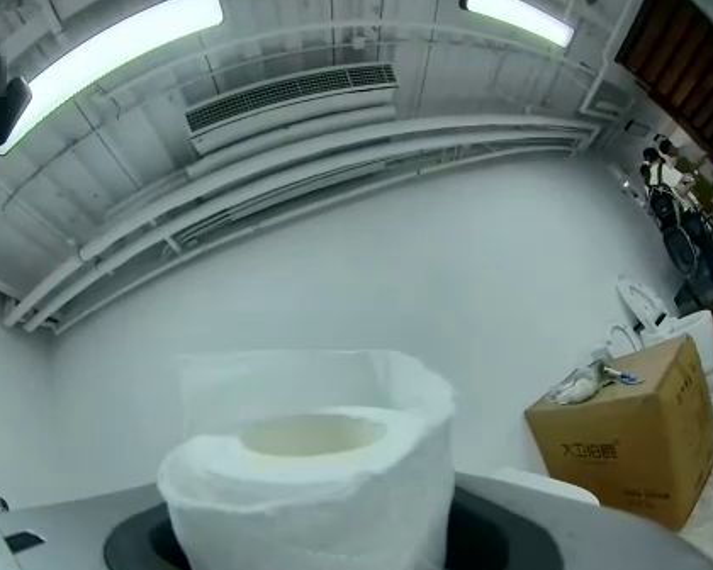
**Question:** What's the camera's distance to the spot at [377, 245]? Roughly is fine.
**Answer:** 181 centimeters

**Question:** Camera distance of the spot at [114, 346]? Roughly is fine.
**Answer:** 133 centimeters

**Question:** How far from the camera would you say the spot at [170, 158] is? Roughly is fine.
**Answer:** 139 centimeters

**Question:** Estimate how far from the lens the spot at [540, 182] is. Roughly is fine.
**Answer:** 239 centimeters

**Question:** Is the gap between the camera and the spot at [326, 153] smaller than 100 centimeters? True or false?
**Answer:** False

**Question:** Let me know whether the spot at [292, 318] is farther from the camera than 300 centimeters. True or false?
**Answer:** False

